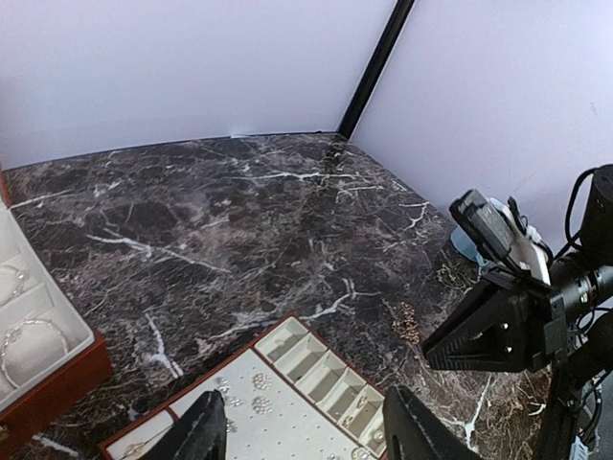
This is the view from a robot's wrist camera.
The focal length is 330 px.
tool tip to the reddish-brown jewelry box near column 48, row 395 - 19 centimeters
hand-frame displacement to the cream tray near column 320, row 412 - right 1 centimeter, down 15 centimeters and forward 10 centimeters
